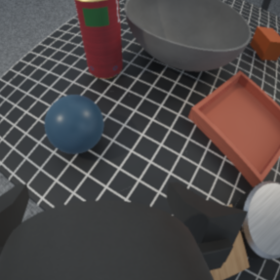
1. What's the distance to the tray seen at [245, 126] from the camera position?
0.286 meters.
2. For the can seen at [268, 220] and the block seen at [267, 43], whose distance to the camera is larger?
The block.
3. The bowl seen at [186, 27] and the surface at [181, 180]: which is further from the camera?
The bowl seen at [186, 27].
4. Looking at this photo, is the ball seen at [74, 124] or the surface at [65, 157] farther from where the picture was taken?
The surface at [65, 157].
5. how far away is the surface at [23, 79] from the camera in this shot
0.311 meters.
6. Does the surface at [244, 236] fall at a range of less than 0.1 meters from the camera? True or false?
False.
